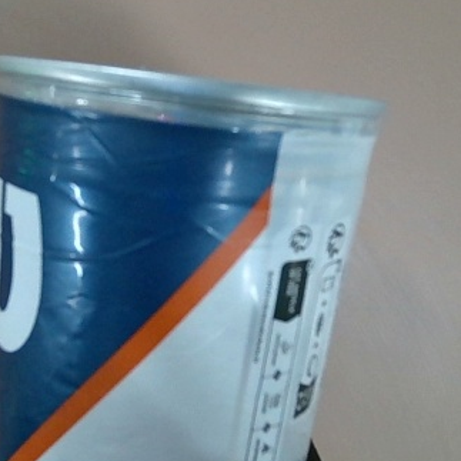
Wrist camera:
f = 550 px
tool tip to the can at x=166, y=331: 3.2 in
